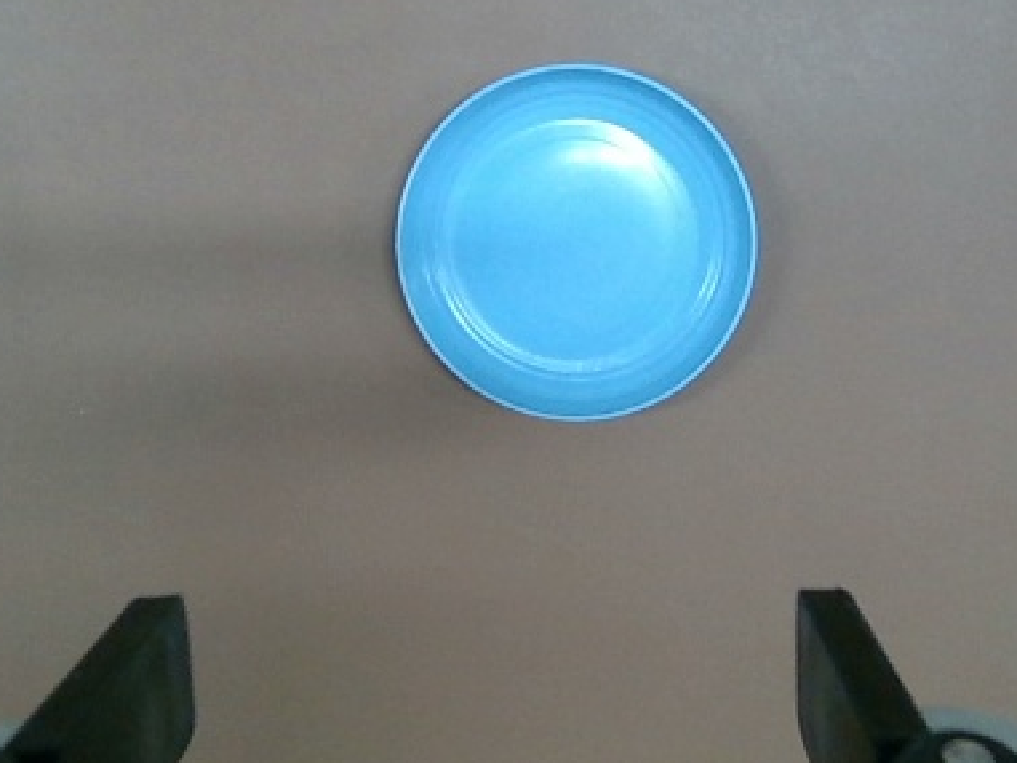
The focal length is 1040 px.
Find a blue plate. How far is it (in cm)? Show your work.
Pixel: (577, 238)
Opposite edges: (399, 242), (756, 242)
Size in the image = 756 - 399 = 357 px
True size ≈ 19.7 cm
Depth = focal length * true size / size in the image = 1040 * 19.7 / 357 = 57.4 cm
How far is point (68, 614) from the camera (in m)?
0.624
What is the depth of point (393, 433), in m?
0.606
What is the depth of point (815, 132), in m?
0.580
